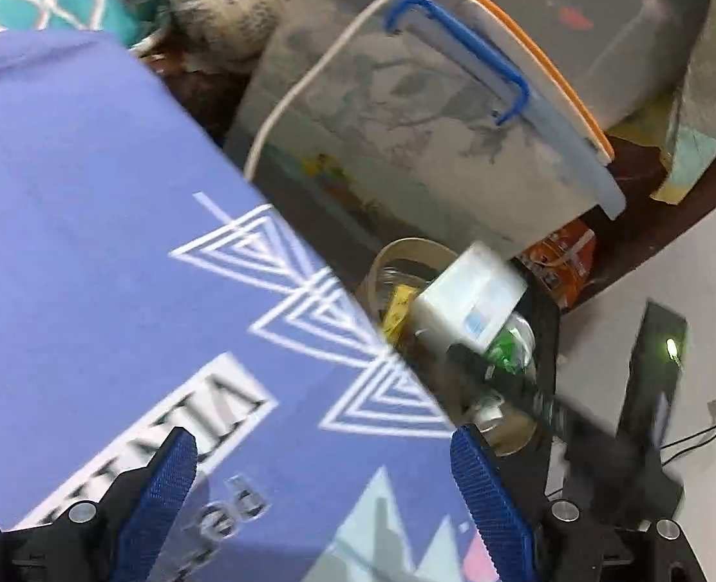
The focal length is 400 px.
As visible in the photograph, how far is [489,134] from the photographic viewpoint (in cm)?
36.6

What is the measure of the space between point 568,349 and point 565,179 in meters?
0.84

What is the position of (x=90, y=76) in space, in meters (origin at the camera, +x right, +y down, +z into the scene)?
(-0.215, -0.188, 0.237)

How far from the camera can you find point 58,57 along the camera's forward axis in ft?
0.74

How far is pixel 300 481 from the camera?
0.16m

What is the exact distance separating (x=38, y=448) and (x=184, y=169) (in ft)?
0.65

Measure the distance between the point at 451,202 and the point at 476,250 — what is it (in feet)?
0.36

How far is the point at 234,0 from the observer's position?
356 mm

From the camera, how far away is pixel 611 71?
33.0cm

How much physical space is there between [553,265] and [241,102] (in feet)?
3.23

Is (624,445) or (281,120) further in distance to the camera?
(281,120)

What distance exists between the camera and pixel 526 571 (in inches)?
2.30

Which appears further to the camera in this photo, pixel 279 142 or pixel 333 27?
pixel 279 142

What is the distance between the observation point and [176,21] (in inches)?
16.48

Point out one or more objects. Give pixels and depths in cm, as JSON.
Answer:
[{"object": "purple cloth", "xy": [34, 261], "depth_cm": 14.4}, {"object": "beige round bin", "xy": [401, 255], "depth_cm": 37.2}, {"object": "white wrapped pack", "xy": [472, 303], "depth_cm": 30.4}, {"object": "blue handle", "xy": [474, 49], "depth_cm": 29.9}, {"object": "green wrapper", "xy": [514, 345], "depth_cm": 32.7}]

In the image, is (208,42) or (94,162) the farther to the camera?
(208,42)

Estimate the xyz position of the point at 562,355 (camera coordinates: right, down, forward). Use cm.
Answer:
(61.4, 17.5, 105.7)

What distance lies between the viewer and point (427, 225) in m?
0.46
